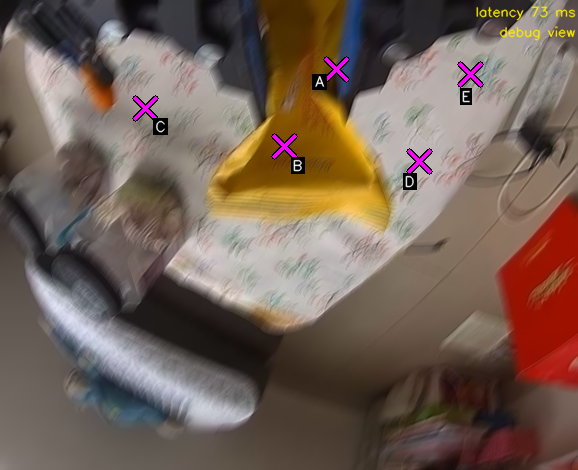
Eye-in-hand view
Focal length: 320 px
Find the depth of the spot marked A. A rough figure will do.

94 mm

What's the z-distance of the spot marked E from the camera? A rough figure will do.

206 mm

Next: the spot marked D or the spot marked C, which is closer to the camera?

the spot marked D

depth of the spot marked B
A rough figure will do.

112 mm

